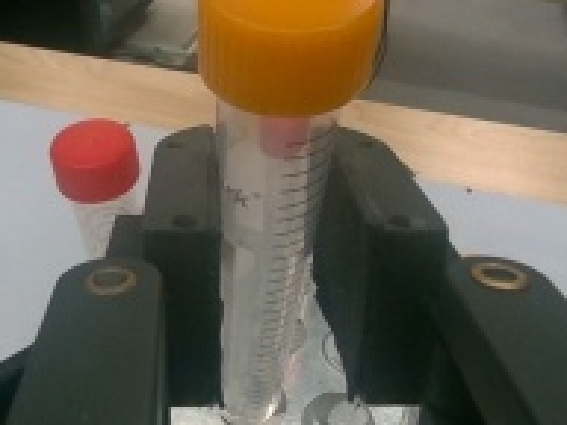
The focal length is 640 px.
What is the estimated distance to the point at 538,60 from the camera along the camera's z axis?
1912mm

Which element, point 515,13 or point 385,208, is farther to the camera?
point 515,13

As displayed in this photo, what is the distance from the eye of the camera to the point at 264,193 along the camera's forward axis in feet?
0.261

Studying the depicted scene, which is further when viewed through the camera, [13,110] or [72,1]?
[72,1]

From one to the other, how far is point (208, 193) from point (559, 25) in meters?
2.275

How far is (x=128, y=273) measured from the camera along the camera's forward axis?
73mm

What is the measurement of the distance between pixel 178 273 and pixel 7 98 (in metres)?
0.415

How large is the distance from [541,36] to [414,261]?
2158 mm

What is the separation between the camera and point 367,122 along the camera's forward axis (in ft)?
1.434

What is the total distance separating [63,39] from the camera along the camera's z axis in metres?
1.519

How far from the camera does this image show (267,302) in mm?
94

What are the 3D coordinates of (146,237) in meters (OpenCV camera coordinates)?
(-0.017, 0.003, 0.076)

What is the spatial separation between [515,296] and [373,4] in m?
0.035

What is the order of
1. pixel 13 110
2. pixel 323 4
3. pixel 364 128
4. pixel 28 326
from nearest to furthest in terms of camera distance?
pixel 323 4
pixel 28 326
pixel 13 110
pixel 364 128

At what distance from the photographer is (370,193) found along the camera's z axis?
0.083 meters

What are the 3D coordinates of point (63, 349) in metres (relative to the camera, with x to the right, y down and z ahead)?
(-0.021, 0.013, 0.060)

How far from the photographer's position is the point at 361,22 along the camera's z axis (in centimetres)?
6.4

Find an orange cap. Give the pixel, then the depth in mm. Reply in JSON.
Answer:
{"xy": [284, 13], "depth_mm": 62}
